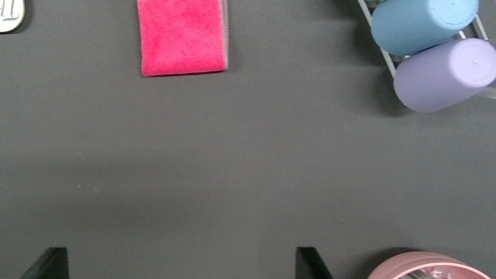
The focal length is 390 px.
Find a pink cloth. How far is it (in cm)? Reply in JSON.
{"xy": [182, 17], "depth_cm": 52.4}
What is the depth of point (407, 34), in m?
0.436
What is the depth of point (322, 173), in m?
0.577
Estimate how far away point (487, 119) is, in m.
0.551
